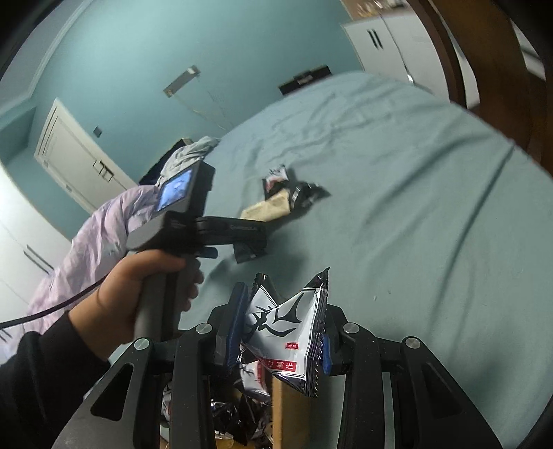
Identify the one closer to the camera: the spot at (x=415, y=90) or the spot at (x=335, y=69).
(A) the spot at (x=415, y=90) (B) the spot at (x=335, y=69)

A

Is the spot at (x=419, y=266) more than 3.2 inches from where the picture was taken?
(A) No (B) Yes

B

What's the straight distance from the spot at (x=204, y=247) over to the spot at (x=308, y=82)?
(A) 94.5 inches (B) 143.1 inches (C) 216.6 inches (D) 62.4 inches

D

